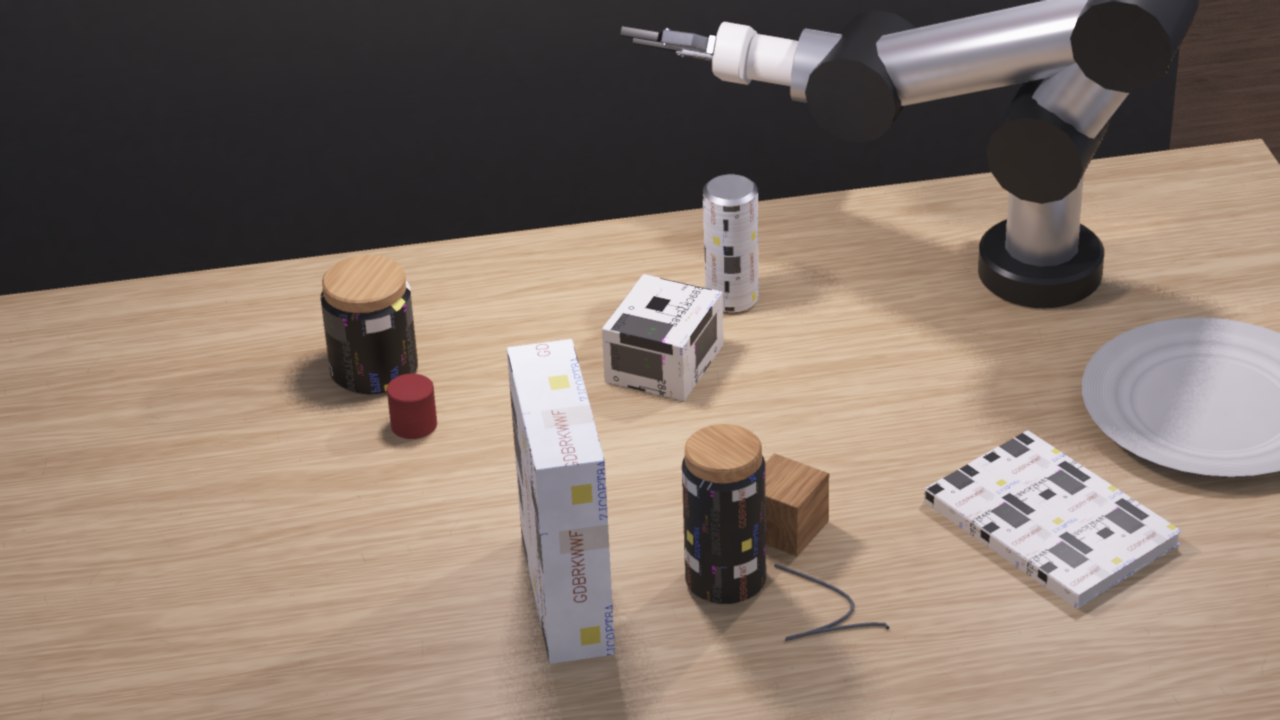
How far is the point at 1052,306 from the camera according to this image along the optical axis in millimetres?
2606

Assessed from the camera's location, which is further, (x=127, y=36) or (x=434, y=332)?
(x=127, y=36)

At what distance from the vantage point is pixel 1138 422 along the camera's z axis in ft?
8.037

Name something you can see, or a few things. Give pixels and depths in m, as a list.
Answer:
- cylinder [412, 406]: 2.454 m

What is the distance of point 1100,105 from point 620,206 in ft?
2.521

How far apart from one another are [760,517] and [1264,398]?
549 mm

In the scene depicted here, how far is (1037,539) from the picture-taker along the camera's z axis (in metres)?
2.308

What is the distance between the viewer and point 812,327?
102.32 inches

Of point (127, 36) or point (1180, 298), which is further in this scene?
point (127, 36)

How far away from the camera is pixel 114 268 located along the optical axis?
119.29 inches

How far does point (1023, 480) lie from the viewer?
7.788 ft

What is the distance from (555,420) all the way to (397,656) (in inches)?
10.20

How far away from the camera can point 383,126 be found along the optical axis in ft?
9.783

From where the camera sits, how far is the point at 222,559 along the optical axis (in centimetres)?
234.8

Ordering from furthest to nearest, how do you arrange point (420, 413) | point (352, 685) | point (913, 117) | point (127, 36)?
point (913, 117), point (127, 36), point (420, 413), point (352, 685)

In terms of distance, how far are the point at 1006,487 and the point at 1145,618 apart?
0.190m

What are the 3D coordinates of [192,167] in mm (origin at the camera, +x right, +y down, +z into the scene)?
(-502, -216, 2970)

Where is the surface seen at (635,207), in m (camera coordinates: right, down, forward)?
(-0.005, -0.179, 3.104)
